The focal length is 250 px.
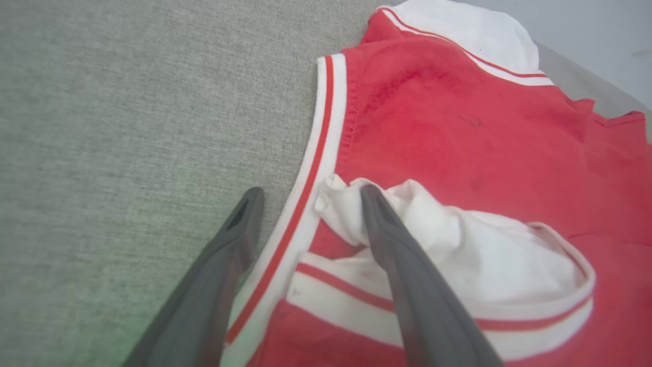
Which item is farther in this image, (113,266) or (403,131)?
(403,131)

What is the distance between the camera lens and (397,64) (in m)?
0.14

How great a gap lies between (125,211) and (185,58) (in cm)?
7.6

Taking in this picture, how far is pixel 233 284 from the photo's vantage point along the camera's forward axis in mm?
73

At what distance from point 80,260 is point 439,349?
0.357 ft

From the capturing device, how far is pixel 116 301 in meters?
0.08

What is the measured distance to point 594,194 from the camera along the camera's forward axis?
17.5 centimetres

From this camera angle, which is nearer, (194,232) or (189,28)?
(194,232)

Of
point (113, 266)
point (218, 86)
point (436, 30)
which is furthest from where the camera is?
point (436, 30)

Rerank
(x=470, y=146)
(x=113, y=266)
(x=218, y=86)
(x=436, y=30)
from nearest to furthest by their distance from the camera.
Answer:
(x=113, y=266)
(x=218, y=86)
(x=470, y=146)
(x=436, y=30)

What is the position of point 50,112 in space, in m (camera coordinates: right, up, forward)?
(-0.107, 0.024, 0.092)

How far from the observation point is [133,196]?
90 millimetres

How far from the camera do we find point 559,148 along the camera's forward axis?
0.18 m

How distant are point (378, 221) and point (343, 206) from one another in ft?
0.07

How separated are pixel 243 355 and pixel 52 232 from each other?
7.7cm

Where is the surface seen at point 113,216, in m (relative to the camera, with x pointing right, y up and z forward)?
(-0.074, -0.015, 0.086)

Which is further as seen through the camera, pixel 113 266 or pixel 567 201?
pixel 567 201

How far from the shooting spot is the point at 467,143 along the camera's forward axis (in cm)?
15.1

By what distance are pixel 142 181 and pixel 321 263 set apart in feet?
0.24

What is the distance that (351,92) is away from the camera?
0.427 ft

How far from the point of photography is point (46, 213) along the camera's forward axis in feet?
0.26

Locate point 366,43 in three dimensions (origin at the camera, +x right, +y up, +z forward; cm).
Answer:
(2.5, 7.9, 14.9)

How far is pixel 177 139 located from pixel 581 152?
27.4cm
